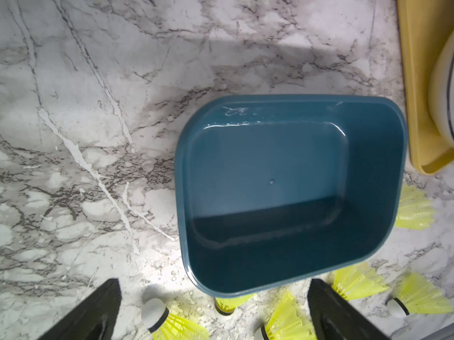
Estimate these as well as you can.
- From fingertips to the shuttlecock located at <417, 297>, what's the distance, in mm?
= 445
